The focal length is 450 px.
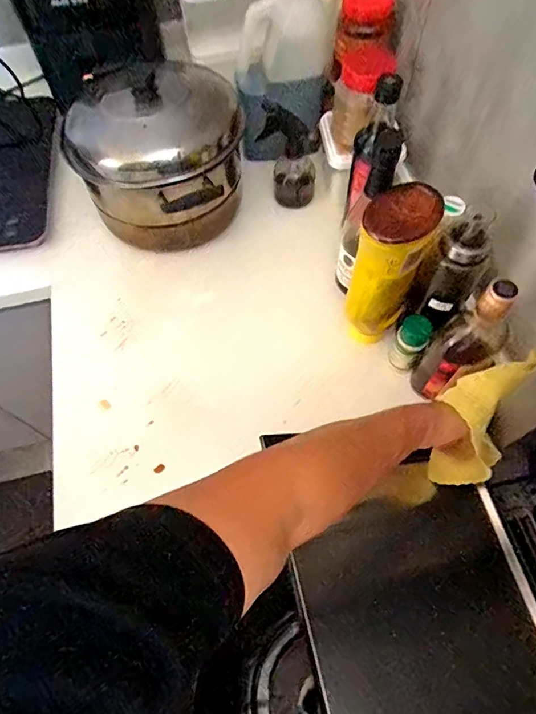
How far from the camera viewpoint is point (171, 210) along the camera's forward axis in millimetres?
641

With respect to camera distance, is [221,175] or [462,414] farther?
[221,175]

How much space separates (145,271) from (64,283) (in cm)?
13.5

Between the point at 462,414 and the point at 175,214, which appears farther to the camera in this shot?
the point at 175,214

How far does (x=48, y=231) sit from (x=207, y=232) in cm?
25.4

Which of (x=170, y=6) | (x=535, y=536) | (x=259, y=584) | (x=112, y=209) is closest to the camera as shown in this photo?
(x=259, y=584)

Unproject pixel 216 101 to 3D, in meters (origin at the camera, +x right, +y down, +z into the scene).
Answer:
(-0.071, -0.355, 0.632)

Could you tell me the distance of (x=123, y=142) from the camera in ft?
2.128

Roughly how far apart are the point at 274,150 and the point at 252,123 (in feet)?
0.179

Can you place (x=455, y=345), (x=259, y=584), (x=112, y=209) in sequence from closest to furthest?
(x=259, y=584) < (x=455, y=345) < (x=112, y=209)

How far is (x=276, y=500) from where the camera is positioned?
0.318 metres

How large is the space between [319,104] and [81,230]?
1.497ft

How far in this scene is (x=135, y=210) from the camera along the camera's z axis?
25.76 inches

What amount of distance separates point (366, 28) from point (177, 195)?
394 mm

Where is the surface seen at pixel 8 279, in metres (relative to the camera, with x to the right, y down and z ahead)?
(-0.406, -0.122, 0.711)

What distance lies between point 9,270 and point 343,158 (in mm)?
555

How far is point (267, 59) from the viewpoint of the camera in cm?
73.6

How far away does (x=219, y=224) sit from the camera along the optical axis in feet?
2.551

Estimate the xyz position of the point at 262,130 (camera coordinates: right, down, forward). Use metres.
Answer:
(-0.009, -0.362, 0.724)

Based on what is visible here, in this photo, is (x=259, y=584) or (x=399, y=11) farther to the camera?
(x=399, y=11)

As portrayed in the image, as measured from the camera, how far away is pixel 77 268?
2.430 ft

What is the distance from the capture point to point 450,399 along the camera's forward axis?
483mm

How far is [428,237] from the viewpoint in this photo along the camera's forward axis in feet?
1.531
